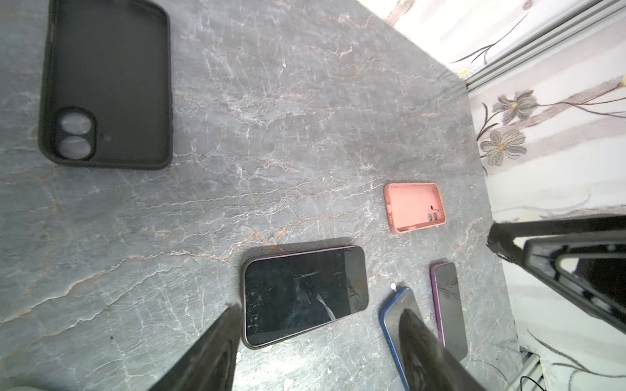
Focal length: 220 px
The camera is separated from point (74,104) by 6.4 inches.
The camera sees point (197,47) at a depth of 8.9 inches.
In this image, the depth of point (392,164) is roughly 14.7 inches.
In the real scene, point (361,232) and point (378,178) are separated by 3.6 inches, point to point.
